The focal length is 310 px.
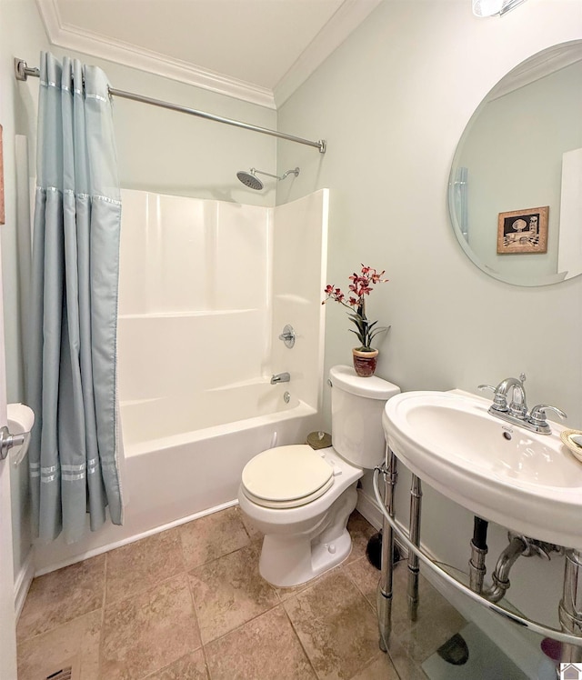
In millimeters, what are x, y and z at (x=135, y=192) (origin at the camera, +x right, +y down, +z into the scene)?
(-957, -912, 1915)

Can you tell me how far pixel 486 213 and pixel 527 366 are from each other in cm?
52

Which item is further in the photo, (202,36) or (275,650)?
(202,36)

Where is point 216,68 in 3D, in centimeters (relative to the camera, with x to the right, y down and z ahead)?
(-47, -171, 195)

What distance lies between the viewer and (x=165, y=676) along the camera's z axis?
98 centimetres

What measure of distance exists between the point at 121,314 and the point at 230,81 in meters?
1.70

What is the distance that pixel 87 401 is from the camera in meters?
1.26

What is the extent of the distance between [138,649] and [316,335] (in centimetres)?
152

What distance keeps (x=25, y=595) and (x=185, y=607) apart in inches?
25.2

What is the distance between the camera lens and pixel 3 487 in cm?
67

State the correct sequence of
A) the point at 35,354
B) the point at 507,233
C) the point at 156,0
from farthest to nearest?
the point at 156,0 → the point at 35,354 → the point at 507,233

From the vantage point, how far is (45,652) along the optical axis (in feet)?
3.43

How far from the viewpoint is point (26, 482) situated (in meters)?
1.31

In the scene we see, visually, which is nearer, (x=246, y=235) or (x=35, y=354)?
(x=35, y=354)

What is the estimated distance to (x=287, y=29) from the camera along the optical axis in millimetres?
1637

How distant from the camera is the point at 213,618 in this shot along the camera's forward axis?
3.79 ft

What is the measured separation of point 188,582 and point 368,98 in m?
2.31

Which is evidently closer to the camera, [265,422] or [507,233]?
[507,233]

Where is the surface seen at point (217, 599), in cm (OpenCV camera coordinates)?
(-29, 102, 122)

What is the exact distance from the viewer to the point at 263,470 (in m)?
1.31

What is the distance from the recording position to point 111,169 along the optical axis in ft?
4.25

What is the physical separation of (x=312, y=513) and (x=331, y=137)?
1.87 m

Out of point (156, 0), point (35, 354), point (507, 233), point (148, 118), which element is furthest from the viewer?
point (148, 118)
